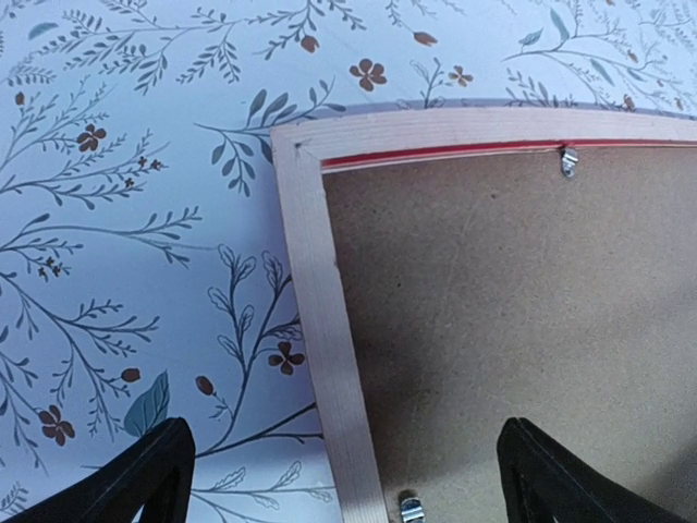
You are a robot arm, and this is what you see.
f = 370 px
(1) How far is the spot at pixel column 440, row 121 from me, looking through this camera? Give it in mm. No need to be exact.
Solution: Around 130 millimetres
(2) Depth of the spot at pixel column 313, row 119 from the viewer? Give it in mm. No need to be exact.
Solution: Around 145 millimetres
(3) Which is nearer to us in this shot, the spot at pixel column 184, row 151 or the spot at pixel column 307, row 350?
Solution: The spot at pixel column 307, row 350
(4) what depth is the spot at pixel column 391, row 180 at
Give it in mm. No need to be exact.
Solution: Around 134 millimetres
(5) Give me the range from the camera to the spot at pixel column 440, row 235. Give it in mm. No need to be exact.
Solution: Around 133 millimetres
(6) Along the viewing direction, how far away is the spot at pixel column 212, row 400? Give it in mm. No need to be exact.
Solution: Around 126 millimetres
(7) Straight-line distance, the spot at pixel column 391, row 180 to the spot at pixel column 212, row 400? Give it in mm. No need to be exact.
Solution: Around 106 millimetres
